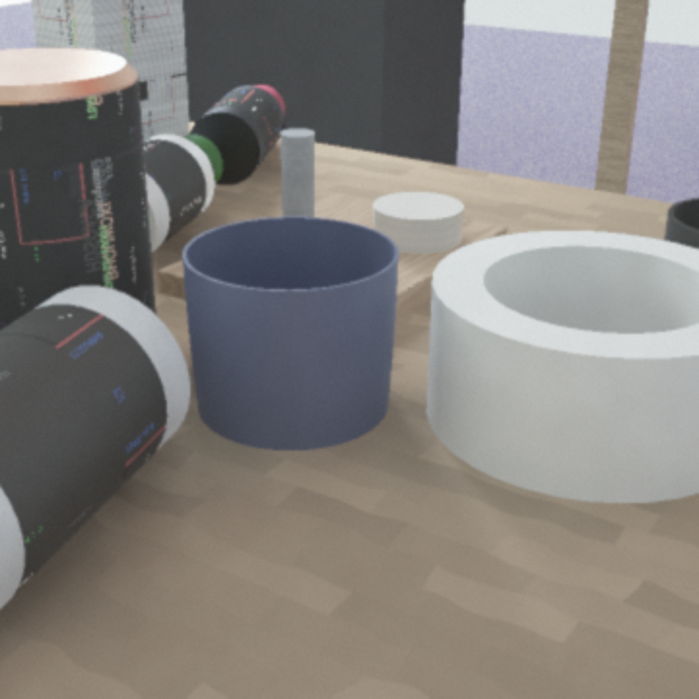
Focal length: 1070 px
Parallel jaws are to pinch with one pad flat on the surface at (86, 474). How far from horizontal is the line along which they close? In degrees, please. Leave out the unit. 4
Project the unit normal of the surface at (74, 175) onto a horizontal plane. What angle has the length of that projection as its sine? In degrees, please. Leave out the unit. 90
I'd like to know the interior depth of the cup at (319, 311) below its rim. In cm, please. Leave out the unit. 5.1
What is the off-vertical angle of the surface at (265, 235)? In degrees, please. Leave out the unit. 1
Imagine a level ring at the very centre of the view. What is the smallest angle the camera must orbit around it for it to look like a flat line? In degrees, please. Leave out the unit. 25
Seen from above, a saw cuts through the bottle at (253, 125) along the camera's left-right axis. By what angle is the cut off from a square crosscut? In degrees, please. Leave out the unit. 8
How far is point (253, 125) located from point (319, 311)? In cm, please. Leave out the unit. 30.2
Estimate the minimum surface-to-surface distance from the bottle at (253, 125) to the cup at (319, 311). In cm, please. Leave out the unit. 22.6
